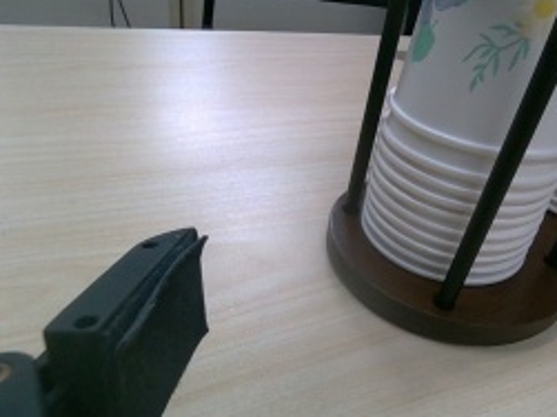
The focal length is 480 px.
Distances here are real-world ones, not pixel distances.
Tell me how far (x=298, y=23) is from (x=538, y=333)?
61.27 inches

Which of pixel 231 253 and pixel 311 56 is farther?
pixel 311 56

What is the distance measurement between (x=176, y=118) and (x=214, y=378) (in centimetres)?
19.6

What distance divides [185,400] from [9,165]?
0.163 metres

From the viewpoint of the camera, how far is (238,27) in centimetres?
153.0

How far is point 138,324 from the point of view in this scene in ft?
0.221

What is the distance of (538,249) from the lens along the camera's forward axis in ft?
0.659

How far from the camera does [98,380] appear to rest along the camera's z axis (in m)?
0.063

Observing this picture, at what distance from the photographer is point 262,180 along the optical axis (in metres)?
0.256

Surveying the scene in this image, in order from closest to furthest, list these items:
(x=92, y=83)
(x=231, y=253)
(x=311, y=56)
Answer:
(x=231, y=253), (x=92, y=83), (x=311, y=56)

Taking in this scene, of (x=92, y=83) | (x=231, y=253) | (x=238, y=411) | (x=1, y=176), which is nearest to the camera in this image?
(x=238, y=411)

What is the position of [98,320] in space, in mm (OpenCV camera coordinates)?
(-23, 14, 64)

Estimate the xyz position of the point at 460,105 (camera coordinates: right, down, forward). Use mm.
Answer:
(58, -33, 148)

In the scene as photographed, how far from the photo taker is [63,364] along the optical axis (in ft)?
0.208

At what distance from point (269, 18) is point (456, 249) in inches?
59.31

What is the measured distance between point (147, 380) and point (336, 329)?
110 millimetres

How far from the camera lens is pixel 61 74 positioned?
1.156ft

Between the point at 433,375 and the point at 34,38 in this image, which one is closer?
the point at 433,375

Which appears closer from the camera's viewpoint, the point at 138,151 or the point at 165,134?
the point at 138,151

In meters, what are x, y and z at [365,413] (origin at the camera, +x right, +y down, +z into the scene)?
(0.027, 0.063, 0.144)

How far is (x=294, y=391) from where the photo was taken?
0.490 feet

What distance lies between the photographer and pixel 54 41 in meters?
0.411

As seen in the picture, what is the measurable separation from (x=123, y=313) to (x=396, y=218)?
12.9 centimetres
